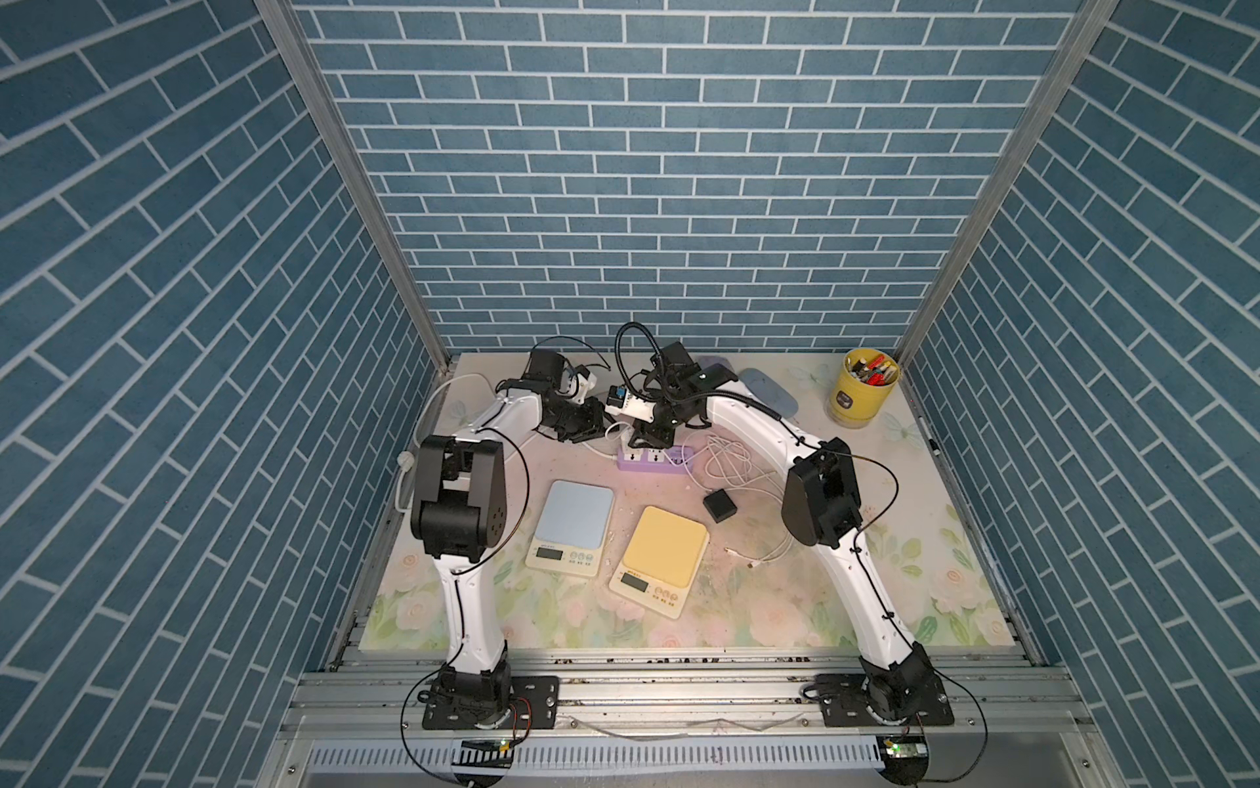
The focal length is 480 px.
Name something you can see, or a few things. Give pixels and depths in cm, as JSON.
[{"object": "yellow pen cup", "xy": [865, 383], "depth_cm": 99.0}, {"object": "yellow electronic kitchen scale", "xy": [655, 571], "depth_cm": 86.2}, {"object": "aluminium mounting rail", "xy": [685, 687], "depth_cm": 77.8}, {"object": "blue electronic kitchen scale", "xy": [571, 528], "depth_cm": 90.8}]
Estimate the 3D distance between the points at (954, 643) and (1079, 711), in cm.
18.3
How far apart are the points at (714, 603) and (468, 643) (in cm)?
41.8
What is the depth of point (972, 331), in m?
1.01
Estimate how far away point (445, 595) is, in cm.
59.5
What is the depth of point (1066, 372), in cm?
77.6
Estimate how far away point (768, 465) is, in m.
0.68
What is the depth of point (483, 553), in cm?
57.5
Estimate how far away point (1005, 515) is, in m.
0.92
